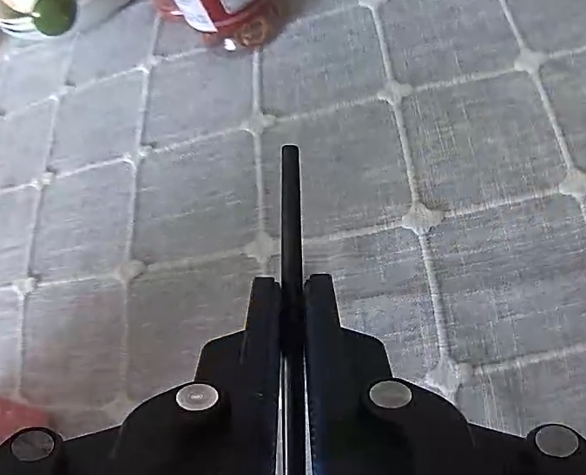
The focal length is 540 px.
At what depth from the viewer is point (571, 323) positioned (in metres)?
0.189

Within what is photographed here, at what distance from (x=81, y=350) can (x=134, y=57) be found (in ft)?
0.634

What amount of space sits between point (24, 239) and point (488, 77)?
27.5 centimetres

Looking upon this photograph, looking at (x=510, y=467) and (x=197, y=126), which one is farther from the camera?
(x=197, y=126)

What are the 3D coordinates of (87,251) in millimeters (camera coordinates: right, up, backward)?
(-111, -10, -276)

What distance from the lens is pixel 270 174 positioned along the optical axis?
0.855 feet

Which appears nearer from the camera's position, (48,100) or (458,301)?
(458,301)

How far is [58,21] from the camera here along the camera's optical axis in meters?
0.286

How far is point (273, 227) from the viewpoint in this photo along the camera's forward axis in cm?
24.9

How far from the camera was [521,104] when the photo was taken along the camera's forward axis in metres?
0.232

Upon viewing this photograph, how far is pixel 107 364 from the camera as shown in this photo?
0.245 meters

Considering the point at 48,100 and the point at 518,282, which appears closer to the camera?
the point at 518,282

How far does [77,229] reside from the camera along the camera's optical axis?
11.16 inches

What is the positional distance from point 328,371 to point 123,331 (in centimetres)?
18.2

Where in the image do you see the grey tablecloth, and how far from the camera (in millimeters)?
[552, 171], 215 millimeters

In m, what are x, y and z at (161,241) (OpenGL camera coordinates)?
(-0.066, -0.003, -0.264)

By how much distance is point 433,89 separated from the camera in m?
0.251

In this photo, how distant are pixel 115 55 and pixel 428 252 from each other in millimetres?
250

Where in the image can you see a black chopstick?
[289, 205]
